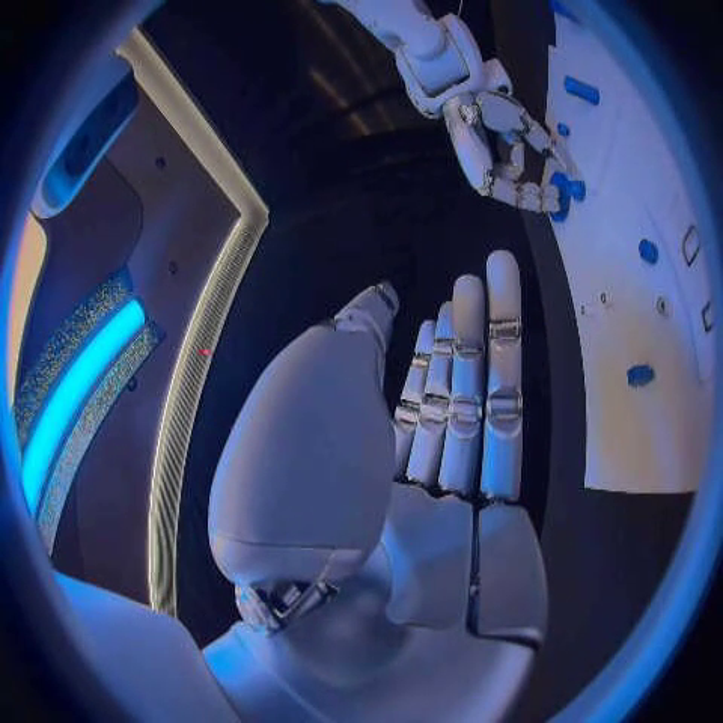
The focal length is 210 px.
- distance camera pixel (184, 289)
- 1026mm.
- distance camera pixel (353, 253)
- 956mm.
- depth from camera for pixel (187, 267)
- 1019mm.
- Say the depth of pixel (210, 308).
- 1184mm.
